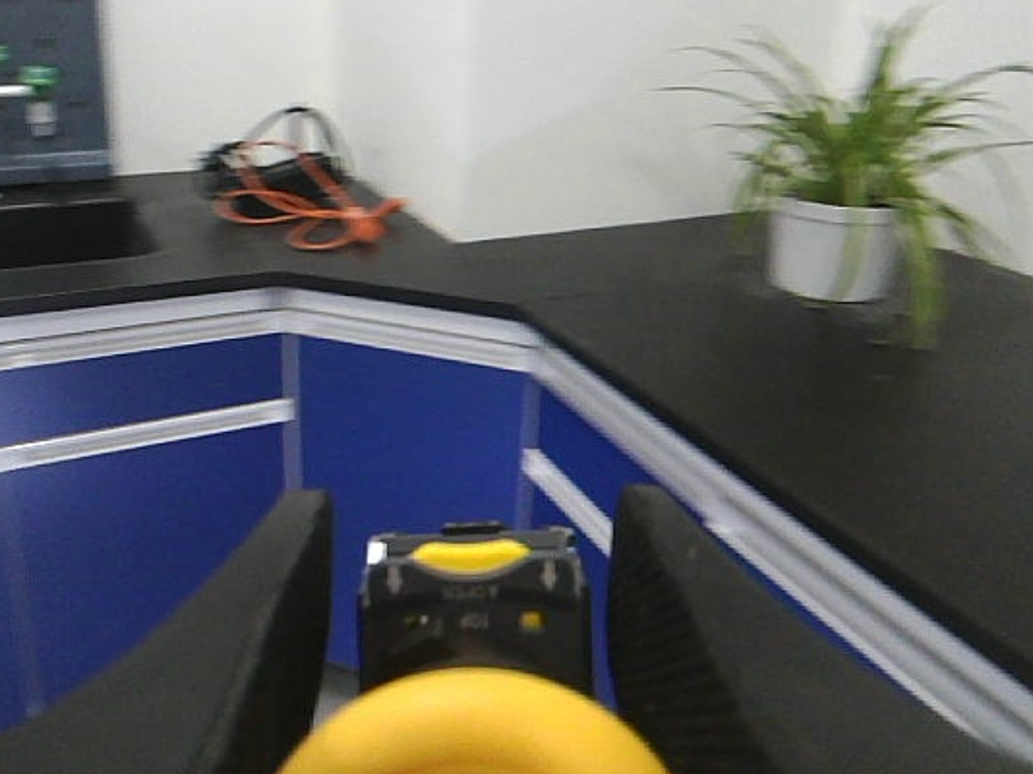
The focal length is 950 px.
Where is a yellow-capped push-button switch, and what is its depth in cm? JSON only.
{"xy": [486, 556], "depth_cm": 11.4}
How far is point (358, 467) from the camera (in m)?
1.225
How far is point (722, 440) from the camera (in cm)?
91.6
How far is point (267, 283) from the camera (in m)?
1.138
